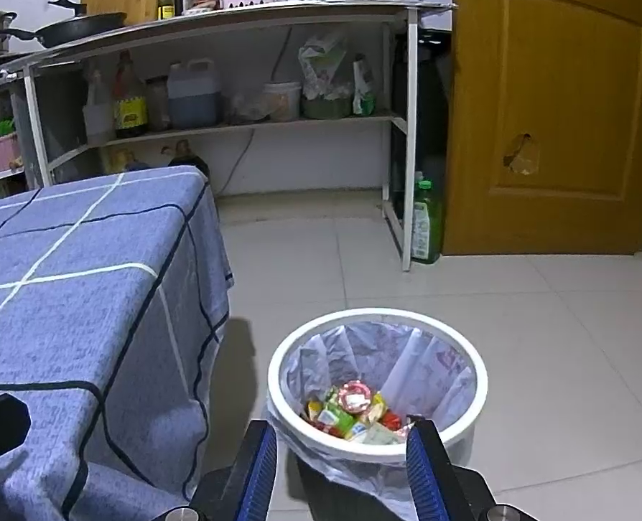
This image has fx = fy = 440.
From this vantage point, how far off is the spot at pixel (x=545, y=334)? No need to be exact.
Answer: 94 centimeters
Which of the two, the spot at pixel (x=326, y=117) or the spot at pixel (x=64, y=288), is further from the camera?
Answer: the spot at pixel (x=326, y=117)
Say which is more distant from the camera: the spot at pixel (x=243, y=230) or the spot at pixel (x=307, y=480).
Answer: the spot at pixel (x=243, y=230)
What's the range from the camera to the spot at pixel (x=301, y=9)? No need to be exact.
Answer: 94 centimeters
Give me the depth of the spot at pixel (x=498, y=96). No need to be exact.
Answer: 109 centimeters
